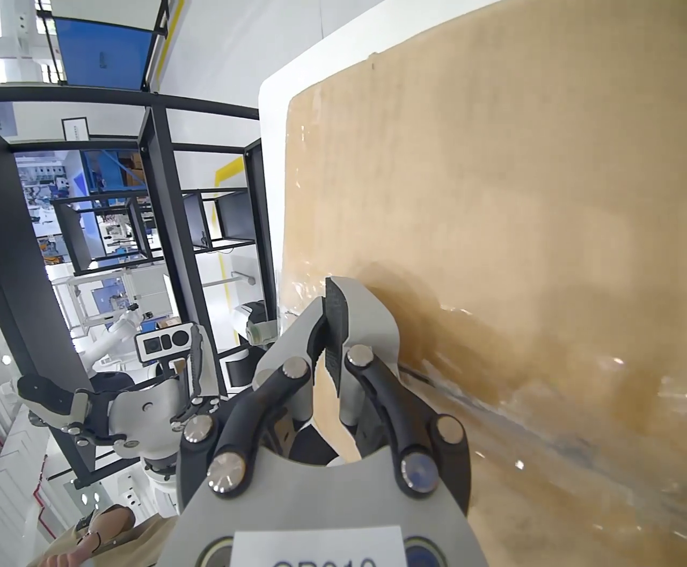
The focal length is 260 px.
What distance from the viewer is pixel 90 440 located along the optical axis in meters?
0.183

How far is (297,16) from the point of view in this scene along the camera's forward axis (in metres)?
1.134

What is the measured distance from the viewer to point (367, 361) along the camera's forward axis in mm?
78

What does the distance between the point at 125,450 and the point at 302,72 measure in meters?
0.483

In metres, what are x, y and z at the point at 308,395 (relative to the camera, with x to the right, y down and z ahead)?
(-0.010, 0.036, 0.079)

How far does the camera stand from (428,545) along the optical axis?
5.4cm

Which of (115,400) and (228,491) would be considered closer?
(228,491)

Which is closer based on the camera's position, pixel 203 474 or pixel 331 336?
pixel 203 474

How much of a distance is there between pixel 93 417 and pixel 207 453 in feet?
0.724

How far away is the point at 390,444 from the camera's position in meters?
0.063

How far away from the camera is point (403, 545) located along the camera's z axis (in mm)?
54

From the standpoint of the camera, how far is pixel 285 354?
87mm

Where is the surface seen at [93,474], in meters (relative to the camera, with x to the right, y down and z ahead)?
(-0.524, 0.414, 0.499)

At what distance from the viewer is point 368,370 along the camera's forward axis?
7.5 centimetres

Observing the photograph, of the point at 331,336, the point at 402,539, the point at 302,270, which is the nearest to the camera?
the point at 402,539

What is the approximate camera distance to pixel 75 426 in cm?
17.5

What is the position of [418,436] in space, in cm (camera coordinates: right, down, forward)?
(1.8, 3.8, 6.1)

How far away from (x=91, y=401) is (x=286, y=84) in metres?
0.468

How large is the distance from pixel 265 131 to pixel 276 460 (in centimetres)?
53.9

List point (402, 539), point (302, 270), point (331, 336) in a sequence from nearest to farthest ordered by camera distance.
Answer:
1. point (402, 539)
2. point (331, 336)
3. point (302, 270)

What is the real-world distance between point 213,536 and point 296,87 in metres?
0.480

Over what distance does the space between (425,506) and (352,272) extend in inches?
3.79

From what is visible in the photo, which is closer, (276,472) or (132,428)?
(276,472)
